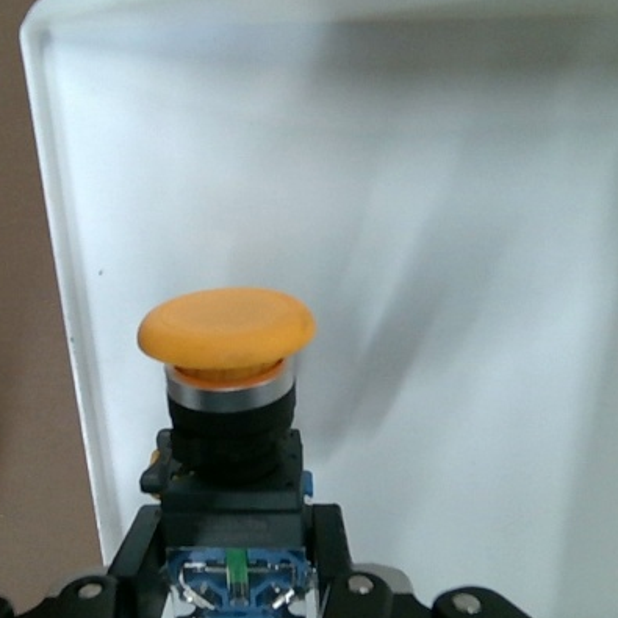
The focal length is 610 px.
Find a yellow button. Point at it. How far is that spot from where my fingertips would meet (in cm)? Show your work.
Where the fingertips would meet: pixel (239, 535), depth ≈ 16.4 cm
Yellow button: pixel (224, 335), depth ≈ 12.7 cm
Forward = object depth - fingertip depth = 12.7 - 16.4 = -3.7 cm
Right of the fingertips ≈ -0.1 cm
Down from the fingertips ≈ -5.6 cm
Distance = √(forward² + right² + down²) = √((-3.7)² + (-0.1)² + (-5.6)²) = 6.7 cm
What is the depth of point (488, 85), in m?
0.185
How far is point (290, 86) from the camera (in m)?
0.179
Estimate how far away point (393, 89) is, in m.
0.185
